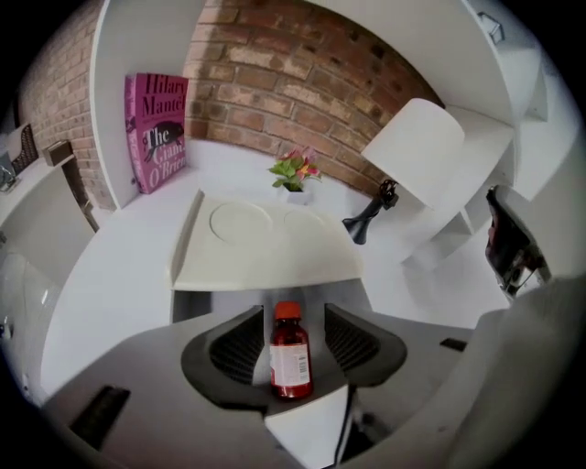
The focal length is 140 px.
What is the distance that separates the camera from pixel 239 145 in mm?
374

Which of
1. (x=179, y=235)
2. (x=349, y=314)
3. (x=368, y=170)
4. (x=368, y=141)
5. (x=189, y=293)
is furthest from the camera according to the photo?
(x=368, y=170)

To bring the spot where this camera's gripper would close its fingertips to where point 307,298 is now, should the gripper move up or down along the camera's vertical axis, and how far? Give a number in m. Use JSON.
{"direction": "down", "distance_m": 0.044}

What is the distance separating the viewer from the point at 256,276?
0.446ft

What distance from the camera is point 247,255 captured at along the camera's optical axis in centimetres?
14.7

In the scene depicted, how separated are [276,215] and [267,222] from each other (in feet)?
0.071

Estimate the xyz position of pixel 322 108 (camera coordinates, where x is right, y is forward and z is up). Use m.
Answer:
(0.082, 0.311, 0.361)

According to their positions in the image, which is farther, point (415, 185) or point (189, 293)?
point (415, 185)

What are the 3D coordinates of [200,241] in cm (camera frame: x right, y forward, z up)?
(-10.2, 13.3, -0.8)

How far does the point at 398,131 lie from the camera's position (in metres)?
0.185

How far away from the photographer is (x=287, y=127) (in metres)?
0.350

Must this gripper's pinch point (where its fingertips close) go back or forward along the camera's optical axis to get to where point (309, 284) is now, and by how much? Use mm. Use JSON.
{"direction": "forward", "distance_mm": 46}

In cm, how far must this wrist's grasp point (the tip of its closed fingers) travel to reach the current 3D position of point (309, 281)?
4.7

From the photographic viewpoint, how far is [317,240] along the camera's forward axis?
202mm

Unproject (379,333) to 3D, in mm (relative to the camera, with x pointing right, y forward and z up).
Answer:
(44, 56, -52)

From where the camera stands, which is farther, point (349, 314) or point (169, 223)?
point (169, 223)

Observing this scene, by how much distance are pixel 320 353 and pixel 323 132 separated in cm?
52.1

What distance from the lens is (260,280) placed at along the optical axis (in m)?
0.135

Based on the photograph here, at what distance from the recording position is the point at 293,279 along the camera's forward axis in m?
0.149

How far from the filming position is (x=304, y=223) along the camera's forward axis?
216 millimetres

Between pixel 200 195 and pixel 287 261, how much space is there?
15.0 cm

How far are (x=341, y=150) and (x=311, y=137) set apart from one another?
10.7 cm

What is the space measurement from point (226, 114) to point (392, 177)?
0.455m

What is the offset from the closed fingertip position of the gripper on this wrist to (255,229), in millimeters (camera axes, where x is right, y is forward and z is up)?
(-58, 65, 60)

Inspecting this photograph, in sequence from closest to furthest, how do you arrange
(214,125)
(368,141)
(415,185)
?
(415,185) → (214,125) → (368,141)

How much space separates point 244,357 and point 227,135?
19.92 inches

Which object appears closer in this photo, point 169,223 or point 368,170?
point 169,223
